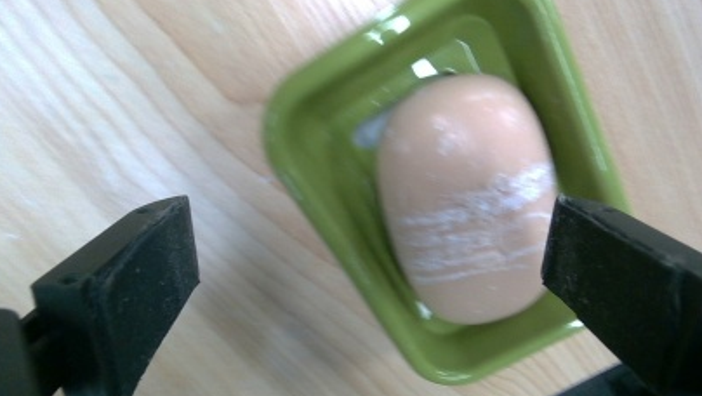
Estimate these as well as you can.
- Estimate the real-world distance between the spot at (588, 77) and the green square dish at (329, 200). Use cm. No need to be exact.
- About 11 centimeters.
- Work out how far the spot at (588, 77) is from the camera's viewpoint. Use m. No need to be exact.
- About 0.15 meters.
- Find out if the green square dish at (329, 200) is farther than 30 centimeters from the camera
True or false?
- False.
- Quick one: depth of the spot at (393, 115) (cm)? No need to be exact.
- About 13 centimeters.
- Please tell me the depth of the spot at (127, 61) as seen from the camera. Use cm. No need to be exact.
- About 14 centimeters.
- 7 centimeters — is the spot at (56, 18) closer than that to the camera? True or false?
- False.
